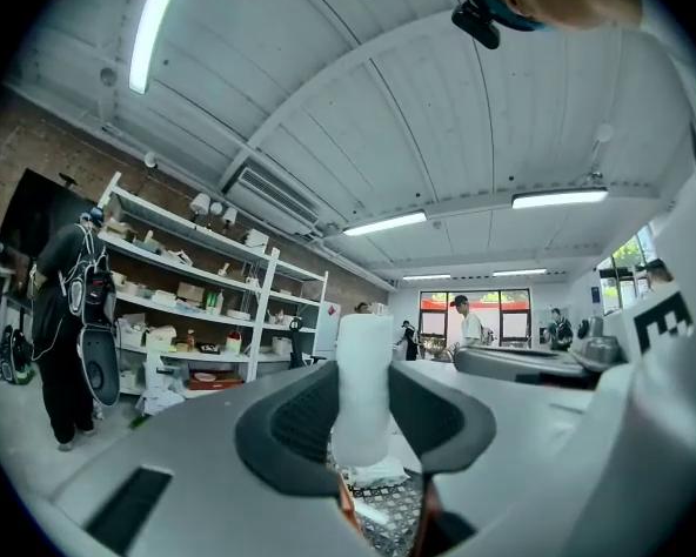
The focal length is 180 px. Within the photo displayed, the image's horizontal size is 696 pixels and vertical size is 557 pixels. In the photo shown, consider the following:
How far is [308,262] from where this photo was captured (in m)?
3.452

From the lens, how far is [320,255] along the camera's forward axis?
3694mm

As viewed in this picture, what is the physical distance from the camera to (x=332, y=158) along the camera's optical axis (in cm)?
174.1

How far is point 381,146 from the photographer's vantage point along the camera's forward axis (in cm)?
150.4

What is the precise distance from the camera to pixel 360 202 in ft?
8.021

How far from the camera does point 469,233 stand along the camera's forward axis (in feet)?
8.493

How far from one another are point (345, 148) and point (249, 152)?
99.4 centimetres

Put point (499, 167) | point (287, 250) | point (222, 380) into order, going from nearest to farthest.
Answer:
point (499, 167) → point (222, 380) → point (287, 250)

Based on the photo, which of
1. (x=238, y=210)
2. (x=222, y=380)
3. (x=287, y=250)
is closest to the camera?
(x=222, y=380)

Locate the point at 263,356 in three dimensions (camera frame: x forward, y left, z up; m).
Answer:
(2.075, 1.081, -1.002)

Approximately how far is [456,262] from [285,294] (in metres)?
3.322

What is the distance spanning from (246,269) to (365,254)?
2614 mm

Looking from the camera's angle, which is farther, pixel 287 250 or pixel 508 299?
pixel 508 299

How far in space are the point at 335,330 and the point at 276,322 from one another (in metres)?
1.137

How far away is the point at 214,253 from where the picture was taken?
210.7cm

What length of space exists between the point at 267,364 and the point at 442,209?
331.6 centimetres

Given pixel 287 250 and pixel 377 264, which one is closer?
pixel 287 250

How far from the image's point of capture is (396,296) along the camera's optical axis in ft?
18.442

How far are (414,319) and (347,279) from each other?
98.23 inches

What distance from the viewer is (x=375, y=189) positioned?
2.134m

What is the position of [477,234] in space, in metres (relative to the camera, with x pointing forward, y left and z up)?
(2.560, -2.226, 0.755)

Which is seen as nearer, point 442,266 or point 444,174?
point 444,174

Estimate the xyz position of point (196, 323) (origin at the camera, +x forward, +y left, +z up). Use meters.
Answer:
(1.852, 1.911, -0.578)
